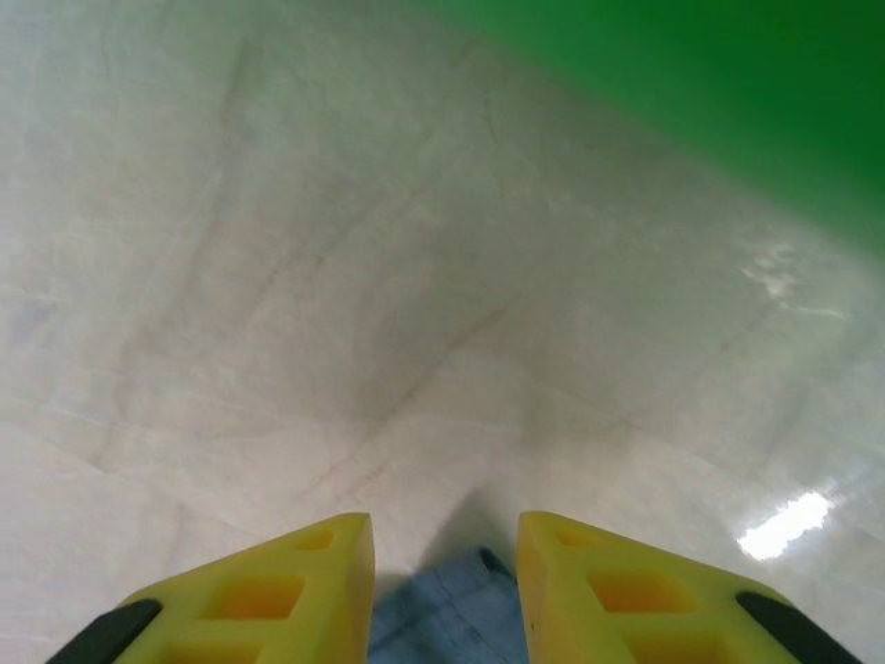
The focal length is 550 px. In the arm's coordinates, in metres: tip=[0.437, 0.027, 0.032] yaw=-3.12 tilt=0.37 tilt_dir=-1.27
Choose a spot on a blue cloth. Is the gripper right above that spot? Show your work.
Blue cloth: pixel (457, 612)
Spot straight below the gripper: (453, 496)
Offset right in the image ≈ 0.001 m
Offset up in the image ≈ -0.022 m
Image right, in the arm's axes = (cos(yaw), sin(yaw)) = (cos(-3.12), sin(-3.12)) = (-1.000, -0.022)
Image up, in the arm's axes = (-sin(yaw), cos(yaw)) = (0.022, -1.000)
Move = offset right · image right + offset up · image up = 0.001 · (-1.000, -0.022) + (-0.022) · (0.022, -1.000) = (-0.001, 0.022) m
Goal = tip + move = (0.437, 0.027) + (-0.001, 0.022) = (0.436, 0.049) m
Distance to move = √((-0.001)² + 0.022²) = 0.022 m
Lined up (within 0.02 m)? 0.022 ≥ 0.02, so no
